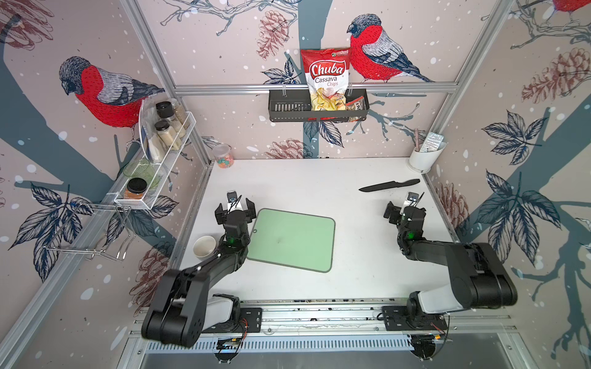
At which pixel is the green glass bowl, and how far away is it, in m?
(142, 168), 0.714 m
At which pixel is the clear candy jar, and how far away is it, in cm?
(224, 158), 118.3 cm
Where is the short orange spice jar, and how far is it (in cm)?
(135, 187), 60.0 cm
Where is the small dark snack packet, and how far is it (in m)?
(358, 104), 0.869 m
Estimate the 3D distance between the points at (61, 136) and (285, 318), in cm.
81.1
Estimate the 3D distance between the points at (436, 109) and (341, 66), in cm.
57.3
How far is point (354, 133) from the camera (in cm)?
117.2
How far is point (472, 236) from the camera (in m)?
0.906
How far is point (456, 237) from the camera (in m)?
0.982
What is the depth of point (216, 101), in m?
1.020
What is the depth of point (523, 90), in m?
0.682
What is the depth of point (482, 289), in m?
0.434
